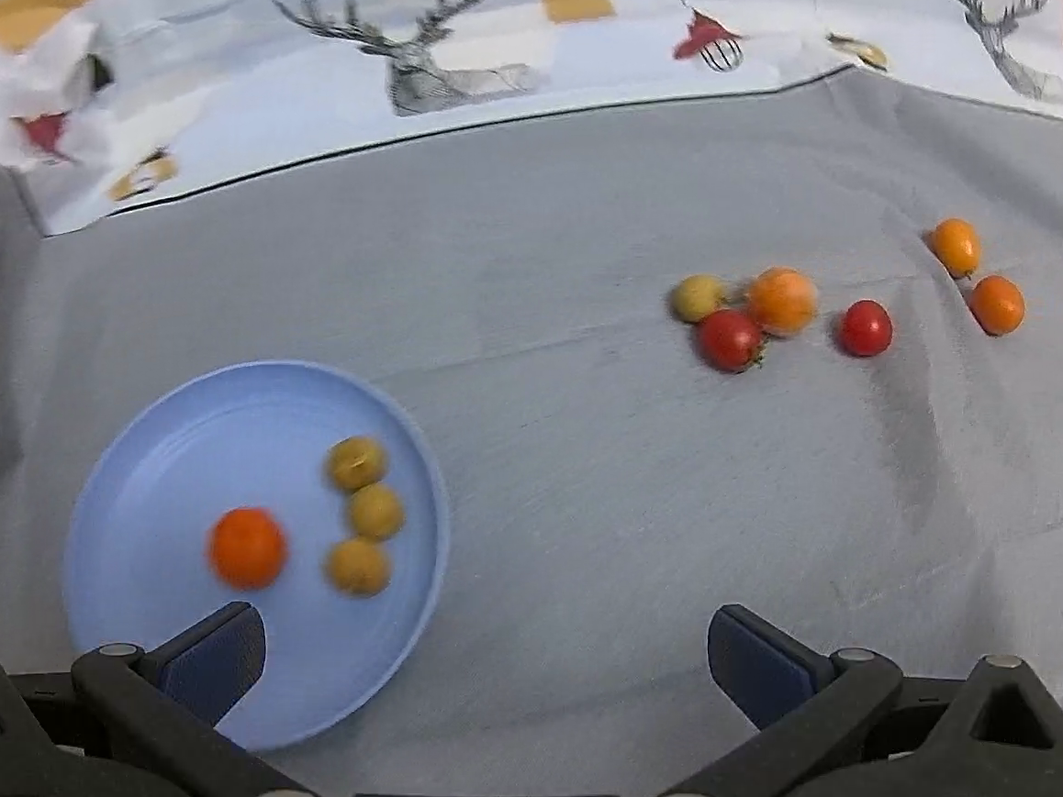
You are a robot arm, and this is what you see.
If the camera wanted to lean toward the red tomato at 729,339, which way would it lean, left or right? Right
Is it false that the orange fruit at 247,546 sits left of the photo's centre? No
